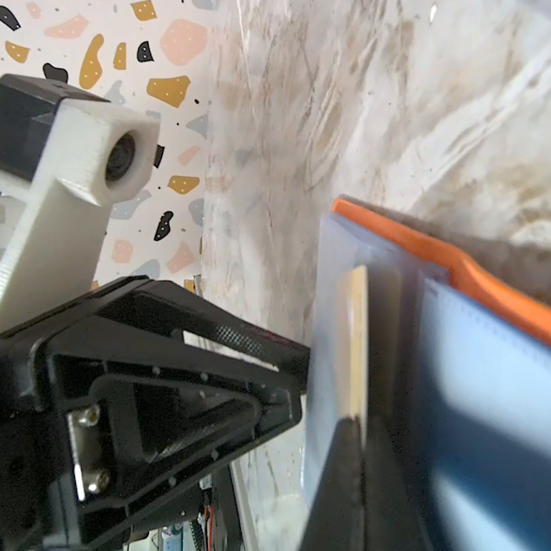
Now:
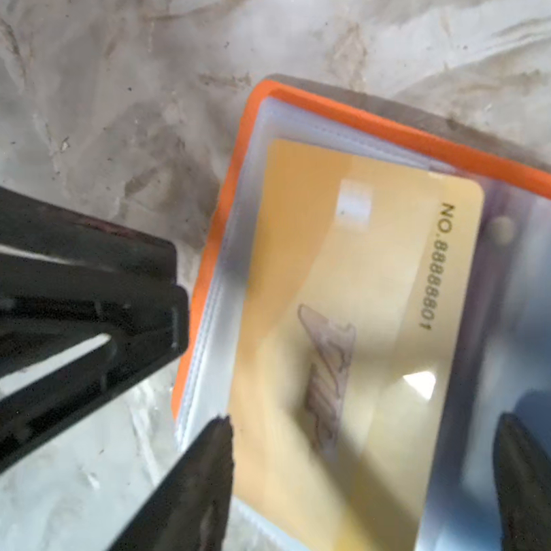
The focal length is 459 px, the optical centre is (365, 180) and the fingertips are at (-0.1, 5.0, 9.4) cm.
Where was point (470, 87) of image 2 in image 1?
[437, 206]
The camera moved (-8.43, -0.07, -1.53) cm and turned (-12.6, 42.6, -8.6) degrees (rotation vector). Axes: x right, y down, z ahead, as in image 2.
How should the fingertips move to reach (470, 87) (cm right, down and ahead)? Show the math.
Match in image 1: (437, 206)
Lens distortion: small
With the camera's turn undone = (437, 206) rotated by (12.6, -42.6, 8.6) degrees = (60, 77)
Disparity in x = 60 - 470 = -410 px
Pixels from centre = 60 - 365 = -305 px
Depth = (focal length * move right - pixels from centre * move ahead) / disparity = (459 * (-8.43) - (-305) * (-1.53)) / (-410) = (-3869.37 - 466.65) / (-410) = -4336.02 / (-410) = 10.6 cm
Right of the camera = (x - centre x) * depth / focal length = (470 - 365) * 10.6 / 459 = 2.4 cm
Down from the camera = (y - centre y) * depth / focal length = (87 - 180) * 10.6 / 459 = -2.1 cm
From the fingertips = (right, down, depth) - fingertips = (2.4, -2.1, 10.6) - (-0.1, 5.0, 9.4) = (2.5, -7.1, 1.2) cm
Would the fingertips close on that exact spot? no
